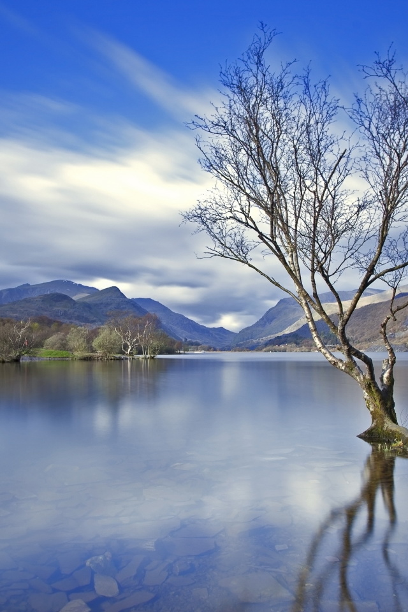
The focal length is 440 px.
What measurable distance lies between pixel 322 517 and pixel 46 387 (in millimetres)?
27702

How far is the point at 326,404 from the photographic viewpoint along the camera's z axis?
79.0 ft

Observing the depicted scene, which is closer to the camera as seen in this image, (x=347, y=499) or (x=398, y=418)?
(x=347, y=499)

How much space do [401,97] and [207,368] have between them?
191ft

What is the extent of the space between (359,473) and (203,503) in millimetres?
4157

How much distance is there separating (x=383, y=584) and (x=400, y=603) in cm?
44

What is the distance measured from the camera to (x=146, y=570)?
5480 mm

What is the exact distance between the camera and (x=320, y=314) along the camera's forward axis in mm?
13281

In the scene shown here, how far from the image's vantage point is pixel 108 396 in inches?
1048

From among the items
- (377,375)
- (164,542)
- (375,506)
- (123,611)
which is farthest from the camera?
(377,375)

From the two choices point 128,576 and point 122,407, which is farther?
point 122,407

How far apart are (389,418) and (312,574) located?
909 centimetres

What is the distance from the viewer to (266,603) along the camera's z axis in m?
4.66

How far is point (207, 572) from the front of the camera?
538 cm

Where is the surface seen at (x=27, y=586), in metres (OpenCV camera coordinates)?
(-2.05, 3.25, 5.11)

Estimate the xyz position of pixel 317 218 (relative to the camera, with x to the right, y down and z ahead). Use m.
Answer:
(3.30, -2.52, 12.77)

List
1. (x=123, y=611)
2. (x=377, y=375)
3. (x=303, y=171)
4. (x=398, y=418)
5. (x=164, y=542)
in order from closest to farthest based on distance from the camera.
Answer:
1. (x=123, y=611)
2. (x=164, y=542)
3. (x=303, y=171)
4. (x=398, y=418)
5. (x=377, y=375)

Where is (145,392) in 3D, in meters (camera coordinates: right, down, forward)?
(-3.97, 5.82, 29.66)

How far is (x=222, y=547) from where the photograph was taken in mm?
6098

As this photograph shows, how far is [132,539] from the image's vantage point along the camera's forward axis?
6406 mm

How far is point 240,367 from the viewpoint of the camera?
230 ft

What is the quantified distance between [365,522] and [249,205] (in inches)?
358

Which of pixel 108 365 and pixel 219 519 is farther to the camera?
pixel 108 365
